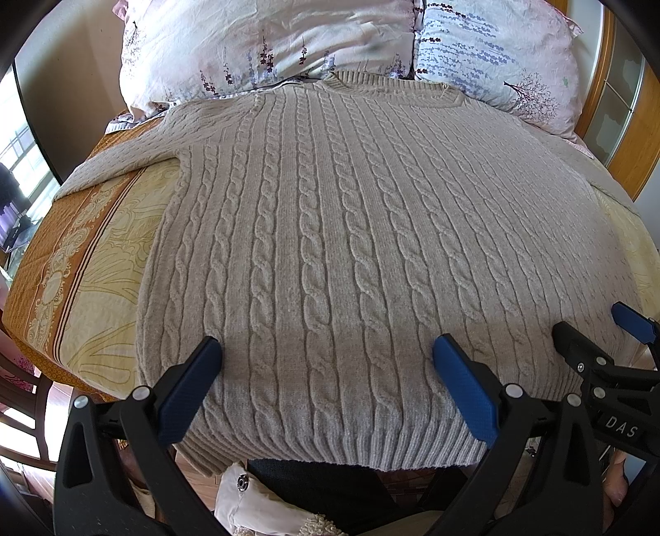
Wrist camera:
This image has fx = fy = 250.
[request] How far does the camera sit from the surface at <332, 215> in cm? No need to be exact. Just the number.
[reply] 15
[request] How far does the camera sit from the surface at <467, 247> in cm? No need to be exact. Just the number.
[reply] 14
[request] How far does the camera sit from the surface at <413, 70> in cm? No need to be exact. Just the number.
[reply] 31
[request] How far does the camera sit from the surface at <352, 79> in cm? No need to be exact. Just the number.
[reply] 30
[request] How far does the camera sit from the surface at <245, 387> in cm? No need to be exact. Just the number.
[reply] 10
[request] How far does the camera sit from the surface at <377, 326> in cm? No need to be exact. Just the number.
[reply] 11
[request] Distance of the surface at <421, 302> from the lens in cm? No need to be exact. Just the number.
[reply] 12
[request] Calculate the distance from the surface at <413, 70> to the surface at <467, 247>. Measure in cm. No need to be exact. Just the number.
[reply] 37
